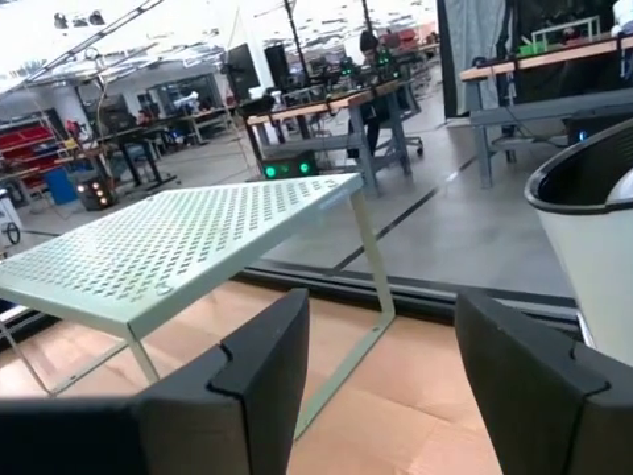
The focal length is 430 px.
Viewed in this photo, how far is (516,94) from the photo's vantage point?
271.1 centimetres

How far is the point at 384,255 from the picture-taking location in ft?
8.285

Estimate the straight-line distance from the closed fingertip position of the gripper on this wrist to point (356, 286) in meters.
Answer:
0.374

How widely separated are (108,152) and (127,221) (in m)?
4.595

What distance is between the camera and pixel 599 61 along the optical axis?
8.008 ft

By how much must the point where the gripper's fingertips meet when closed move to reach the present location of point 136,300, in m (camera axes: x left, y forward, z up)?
(0.120, 0.140, -0.017)

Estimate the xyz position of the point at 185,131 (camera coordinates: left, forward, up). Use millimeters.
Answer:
(1462, 4905, 1192)

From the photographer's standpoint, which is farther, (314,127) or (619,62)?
(314,127)

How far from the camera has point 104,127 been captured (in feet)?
14.600

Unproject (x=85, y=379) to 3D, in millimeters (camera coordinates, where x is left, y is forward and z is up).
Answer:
(257, 495, -158)

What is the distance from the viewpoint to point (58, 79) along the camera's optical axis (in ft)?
13.672

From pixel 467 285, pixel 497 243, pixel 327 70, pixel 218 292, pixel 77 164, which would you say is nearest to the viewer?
pixel 218 292

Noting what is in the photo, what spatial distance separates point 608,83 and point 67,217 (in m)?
4.736

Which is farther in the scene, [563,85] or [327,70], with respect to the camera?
[327,70]

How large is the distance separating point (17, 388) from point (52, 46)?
14.883 ft

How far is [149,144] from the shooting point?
4.619 metres

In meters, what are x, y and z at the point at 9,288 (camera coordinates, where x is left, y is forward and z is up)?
(0.233, 0.342, -0.039)

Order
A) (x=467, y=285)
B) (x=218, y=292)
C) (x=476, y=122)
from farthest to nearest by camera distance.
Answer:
(x=476, y=122)
(x=467, y=285)
(x=218, y=292)

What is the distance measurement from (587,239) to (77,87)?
499.2cm

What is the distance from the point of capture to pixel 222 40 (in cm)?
455.5

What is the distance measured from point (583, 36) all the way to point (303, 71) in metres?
1.990

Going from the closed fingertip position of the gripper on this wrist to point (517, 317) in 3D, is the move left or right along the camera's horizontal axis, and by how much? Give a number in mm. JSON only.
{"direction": "right", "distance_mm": 22}

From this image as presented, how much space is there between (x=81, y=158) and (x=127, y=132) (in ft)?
1.688

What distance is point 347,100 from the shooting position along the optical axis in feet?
10.503

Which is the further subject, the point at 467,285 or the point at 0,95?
the point at 0,95

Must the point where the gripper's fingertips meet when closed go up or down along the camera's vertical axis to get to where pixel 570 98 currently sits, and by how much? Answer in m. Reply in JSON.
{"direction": "up", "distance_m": 0.839}

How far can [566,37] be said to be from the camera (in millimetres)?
2481
